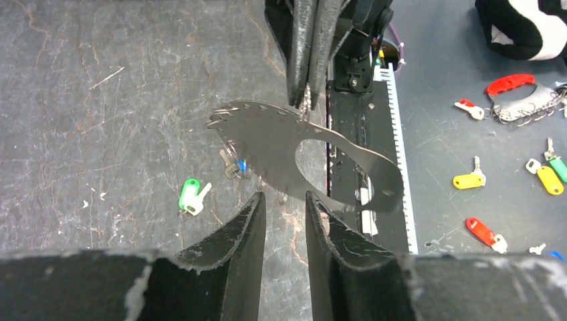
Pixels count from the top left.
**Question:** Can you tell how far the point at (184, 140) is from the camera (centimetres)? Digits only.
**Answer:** 46.5

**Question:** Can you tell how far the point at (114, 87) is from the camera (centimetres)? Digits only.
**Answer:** 49.7

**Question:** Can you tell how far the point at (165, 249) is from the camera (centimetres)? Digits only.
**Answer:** 39.2

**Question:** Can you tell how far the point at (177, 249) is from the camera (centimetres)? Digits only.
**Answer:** 39.4

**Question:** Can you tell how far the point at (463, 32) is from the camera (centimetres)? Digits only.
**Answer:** 62.1

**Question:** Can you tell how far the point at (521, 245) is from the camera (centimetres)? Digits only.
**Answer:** 42.9

